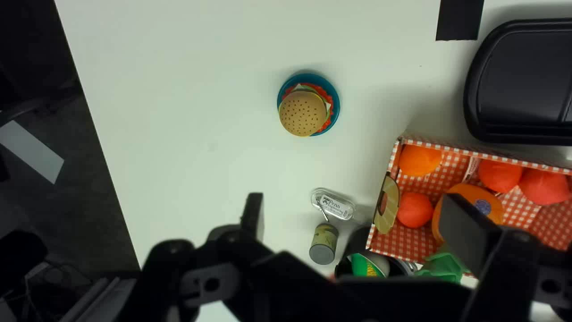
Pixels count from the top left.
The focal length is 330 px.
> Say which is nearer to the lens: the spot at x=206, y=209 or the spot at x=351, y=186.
the spot at x=351, y=186
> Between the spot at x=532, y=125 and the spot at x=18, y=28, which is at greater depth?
the spot at x=18, y=28
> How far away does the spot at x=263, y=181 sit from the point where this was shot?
around 600 mm
